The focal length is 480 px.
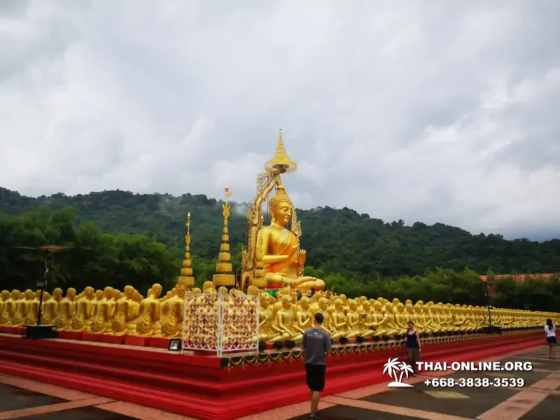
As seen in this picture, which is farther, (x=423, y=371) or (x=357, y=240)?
(x=357, y=240)

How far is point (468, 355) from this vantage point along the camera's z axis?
1387 cm

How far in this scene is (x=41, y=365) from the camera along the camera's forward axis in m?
9.32

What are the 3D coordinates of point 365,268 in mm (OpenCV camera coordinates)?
(10025, 6890, 56062)

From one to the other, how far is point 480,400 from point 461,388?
120 centimetres

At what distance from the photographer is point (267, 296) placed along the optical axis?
8344 mm

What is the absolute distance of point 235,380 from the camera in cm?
639

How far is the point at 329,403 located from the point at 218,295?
243cm

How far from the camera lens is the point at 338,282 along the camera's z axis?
39.0m

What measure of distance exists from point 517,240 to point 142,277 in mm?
58165

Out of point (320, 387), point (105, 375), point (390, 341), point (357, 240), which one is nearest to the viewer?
point (320, 387)

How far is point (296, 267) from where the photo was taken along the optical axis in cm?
1908

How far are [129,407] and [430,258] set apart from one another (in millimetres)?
57710

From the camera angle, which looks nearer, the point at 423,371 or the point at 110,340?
the point at 110,340

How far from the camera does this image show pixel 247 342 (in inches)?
268

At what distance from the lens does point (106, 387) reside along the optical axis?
7.49m

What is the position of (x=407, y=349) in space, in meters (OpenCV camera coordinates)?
(2.75, 3.01, 10.24)

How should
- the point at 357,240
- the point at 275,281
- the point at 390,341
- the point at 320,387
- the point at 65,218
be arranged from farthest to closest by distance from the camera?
the point at 357,240 → the point at 65,218 → the point at 275,281 → the point at 390,341 → the point at 320,387

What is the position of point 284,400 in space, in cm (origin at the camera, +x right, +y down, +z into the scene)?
(7, 276, 688)

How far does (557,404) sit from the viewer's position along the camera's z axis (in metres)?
7.42

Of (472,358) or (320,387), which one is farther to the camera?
(472,358)

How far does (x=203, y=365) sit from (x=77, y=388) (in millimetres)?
3063

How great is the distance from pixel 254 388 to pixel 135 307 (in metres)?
3.38
